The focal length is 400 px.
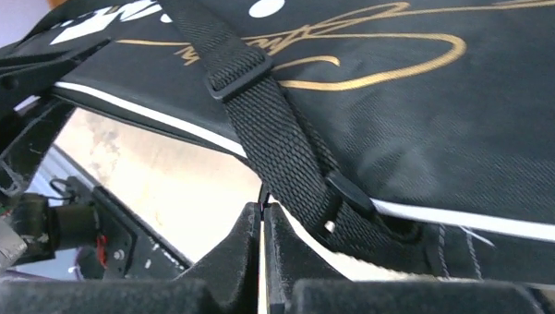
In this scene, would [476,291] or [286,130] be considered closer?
[476,291]

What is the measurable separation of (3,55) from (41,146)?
0.094 meters

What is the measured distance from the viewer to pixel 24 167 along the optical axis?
0.676 feet

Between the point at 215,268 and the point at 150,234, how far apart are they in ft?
1.501

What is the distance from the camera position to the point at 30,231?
470 mm

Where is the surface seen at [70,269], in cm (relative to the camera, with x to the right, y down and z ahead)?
(-32.9, 17.8, 62.0)

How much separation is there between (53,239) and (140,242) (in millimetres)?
116

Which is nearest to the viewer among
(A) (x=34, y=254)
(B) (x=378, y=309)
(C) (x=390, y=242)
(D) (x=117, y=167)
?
(B) (x=378, y=309)

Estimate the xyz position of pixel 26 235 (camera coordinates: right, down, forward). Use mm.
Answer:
(-301, 94, 465)

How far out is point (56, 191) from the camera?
0.625 metres

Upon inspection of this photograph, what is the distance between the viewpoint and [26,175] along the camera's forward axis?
0.676ft

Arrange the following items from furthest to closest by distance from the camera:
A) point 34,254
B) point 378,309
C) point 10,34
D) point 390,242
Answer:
point 10,34 → point 34,254 → point 390,242 → point 378,309

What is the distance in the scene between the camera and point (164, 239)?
49.8 centimetres

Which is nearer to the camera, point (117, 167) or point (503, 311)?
point (503, 311)

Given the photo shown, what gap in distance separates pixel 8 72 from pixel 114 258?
1.218 ft

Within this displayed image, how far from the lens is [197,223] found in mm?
449

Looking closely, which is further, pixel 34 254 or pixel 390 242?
pixel 34 254

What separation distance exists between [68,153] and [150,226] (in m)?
0.243

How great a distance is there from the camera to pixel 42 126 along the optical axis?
222 mm

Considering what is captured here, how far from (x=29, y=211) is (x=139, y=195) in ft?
0.430

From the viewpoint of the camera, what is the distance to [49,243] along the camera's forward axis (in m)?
0.497

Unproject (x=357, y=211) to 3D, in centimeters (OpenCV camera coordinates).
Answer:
(2.2, 1.5, 11.3)

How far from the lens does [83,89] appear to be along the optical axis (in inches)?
7.76
